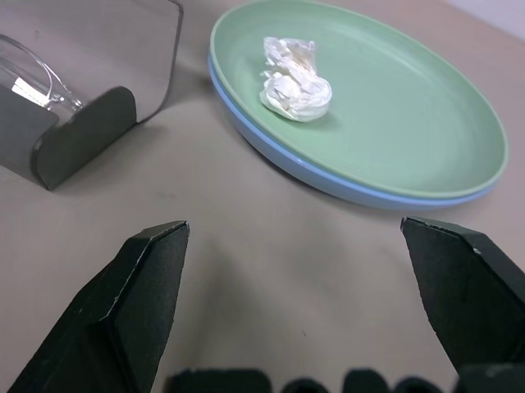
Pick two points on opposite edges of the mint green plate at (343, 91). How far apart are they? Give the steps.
Real size ≈ 15.5 cm
Edge pixels: (211, 35), (506, 161)
Apparent size = √((506 − 211)² + (161 − 35)²) = 321 px
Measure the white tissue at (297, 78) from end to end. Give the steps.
Real size ≈ 3.9 cm
Edge pixels: (294, 120), (300, 40)
Apparent size = √((300 − 294)² + (120 − 40)²) = 80 px
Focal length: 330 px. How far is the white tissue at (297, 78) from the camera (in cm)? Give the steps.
Distance = focal length × real size / apparent size = 330 × 3.9 / 80 = 16.1 cm
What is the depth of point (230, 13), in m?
0.174
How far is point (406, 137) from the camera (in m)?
0.187
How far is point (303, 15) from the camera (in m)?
0.225
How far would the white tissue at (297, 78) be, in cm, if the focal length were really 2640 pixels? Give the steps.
Distance = focal length × real size / apparent size = 2640 × 3.9 / 80 = 128.7 cm
